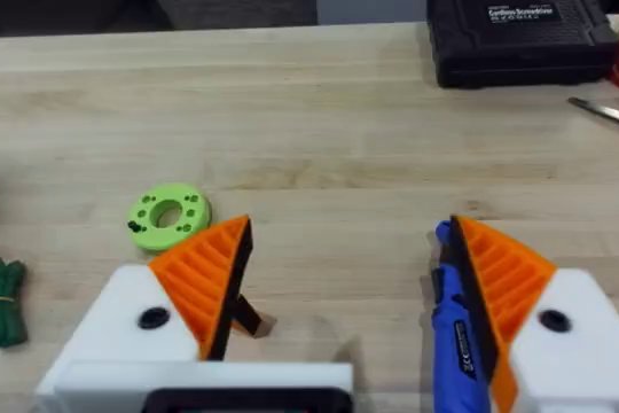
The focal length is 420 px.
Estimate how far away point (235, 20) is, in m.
2.11
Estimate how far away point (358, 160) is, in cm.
53.0
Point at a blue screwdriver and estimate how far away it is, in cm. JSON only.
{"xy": [460, 380], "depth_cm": 35.1}
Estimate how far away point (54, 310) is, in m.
0.45
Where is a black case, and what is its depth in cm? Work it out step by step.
Position in the image: (506, 41)
Opposite edges: (432, 44), (618, 44)
Apparent span = 618 − 432 = 186 px
True span ≈ 23.1 cm
Depth = focal length × true span / apparent span = 420 × 23.1 / 186 = 52.2 cm
